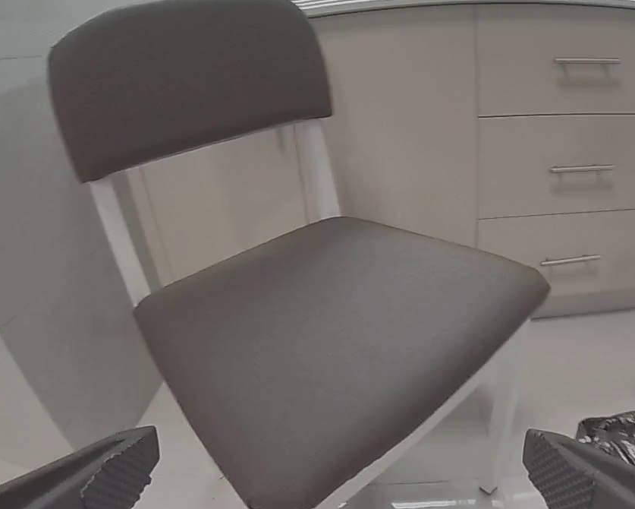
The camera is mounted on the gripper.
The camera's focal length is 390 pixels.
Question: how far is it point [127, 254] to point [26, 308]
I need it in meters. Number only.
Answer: 0.272

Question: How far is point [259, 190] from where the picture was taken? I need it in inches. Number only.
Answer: 33.7

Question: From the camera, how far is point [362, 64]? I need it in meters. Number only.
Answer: 0.713

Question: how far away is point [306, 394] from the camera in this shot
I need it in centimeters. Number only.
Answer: 28.8

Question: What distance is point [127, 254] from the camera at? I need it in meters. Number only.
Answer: 0.486

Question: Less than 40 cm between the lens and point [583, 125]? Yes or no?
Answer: no

